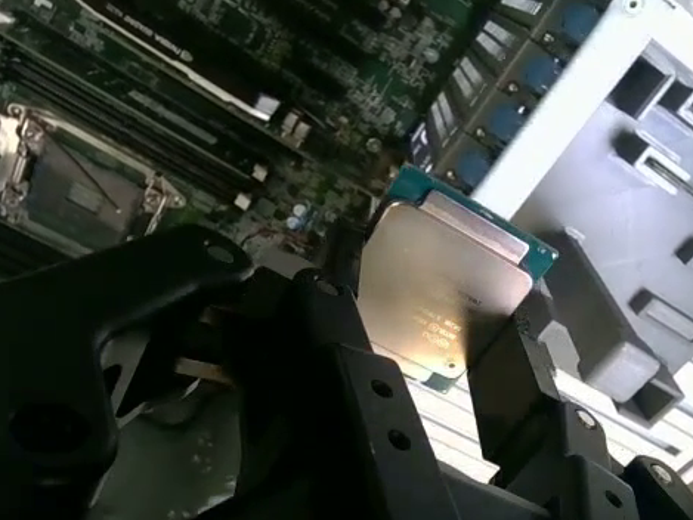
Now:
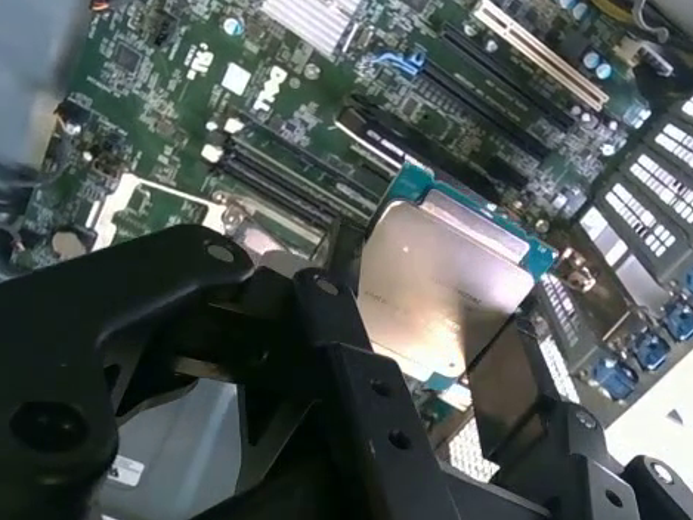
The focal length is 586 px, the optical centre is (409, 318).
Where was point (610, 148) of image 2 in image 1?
[435, 53]
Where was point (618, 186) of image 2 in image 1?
[441, 98]
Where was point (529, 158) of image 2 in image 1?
[347, 65]
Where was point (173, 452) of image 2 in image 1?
out of view
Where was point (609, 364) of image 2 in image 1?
hidden
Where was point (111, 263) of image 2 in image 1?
on the gripper
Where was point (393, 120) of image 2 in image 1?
[191, 20]
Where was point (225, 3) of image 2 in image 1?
out of view
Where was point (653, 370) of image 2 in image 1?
hidden
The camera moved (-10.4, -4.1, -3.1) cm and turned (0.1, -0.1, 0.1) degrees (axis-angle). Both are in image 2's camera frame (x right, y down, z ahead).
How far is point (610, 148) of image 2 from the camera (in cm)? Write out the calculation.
In image 1: (435, 53)
Lens distortion: small
Without the rotation = (435, 53) rotated by (-0.1, 0.1, -0.1) degrees = (436, 54)
Parallax in x = 436 - 610 = -174 px
Pixels from centre = 436 - 409 = 27 px
Depth = (focal length * move right - pixels from centre * move ahead) / parallax = (586 * (-10.4) - 27 * (-3.1)) / (-174) = (-6094.4 - (-83.7)) / (-174) = -6010.7 / (-174) = 34.5 cm
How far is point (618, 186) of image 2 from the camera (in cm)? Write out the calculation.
In image 1: (441, 98)
Lens distortion: small
Without the rotation = (441, 98) rotated by (-0.1, 0.1, -0.1) degrees = (442, 99)
Parallax in x = 442 - 618 = -176 px
Pixels from centre = 442 - 409 = 33 px
Depth = (focal length * move right - pixels from centre * move ahead) / parallax = (586 * (-10.4) - 33 * (-3.1)) / (-176) = (-6094.4 - (-102.3)) / (-176) = -5992.1 / (-176) = 34.0 cm
